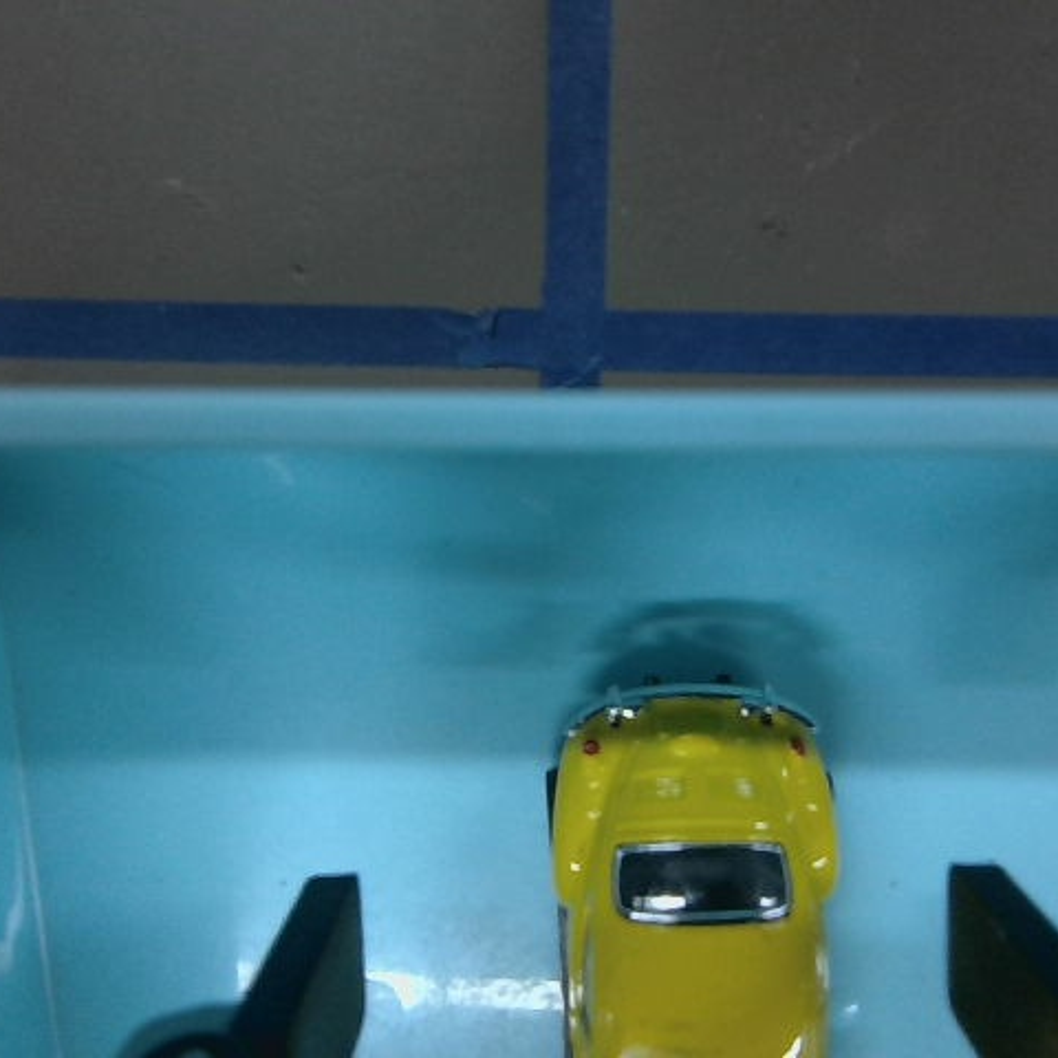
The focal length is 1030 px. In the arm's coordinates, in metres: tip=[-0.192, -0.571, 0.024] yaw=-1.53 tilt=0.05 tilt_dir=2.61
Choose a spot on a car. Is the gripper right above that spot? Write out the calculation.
Car: at (688, 792)
Going straight down, the gripper lands at: (648, 898)
Error right in the picture: about 0.006 m
Error up in the picture: about 0.018 m
Picture right, in the arm's axes = (cos(yaw), sin(yaw)) = (cos(-1.53), sin(-1.53)) = (0.041, -0.999)
Picture up, in the arm's axes = (-sin(yaw), cos(yaw)) = (0.999, 0.041)
Move = error right * picture right + error up * picture up = 0.006 * (0.041, -0.999) + 0.018 * (0.999, 0.041) = (0.018, -0.005) m
New position = tip + move = (-0.192, -0.571) + (0.018, -0.005) = (-0.174, -0.576) m
Length of the move = sqrt(0.018^2 + (-0.005)^2) = 0.019 m
Lined up (within 0.02 m)? 0.019 < 0.02, so yes
